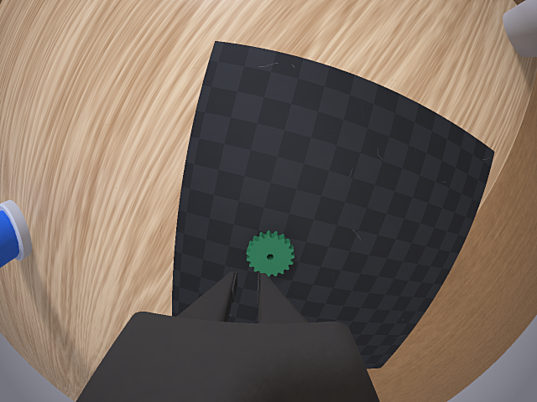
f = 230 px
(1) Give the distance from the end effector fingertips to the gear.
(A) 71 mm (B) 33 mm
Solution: B
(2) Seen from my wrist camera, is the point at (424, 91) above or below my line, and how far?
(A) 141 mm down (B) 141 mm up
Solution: B
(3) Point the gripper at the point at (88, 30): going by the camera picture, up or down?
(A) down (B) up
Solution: B
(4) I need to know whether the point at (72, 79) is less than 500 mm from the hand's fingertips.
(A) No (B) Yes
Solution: B
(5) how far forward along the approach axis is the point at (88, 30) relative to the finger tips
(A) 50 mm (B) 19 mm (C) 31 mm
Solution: C
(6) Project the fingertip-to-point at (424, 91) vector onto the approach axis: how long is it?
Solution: 23 mm.
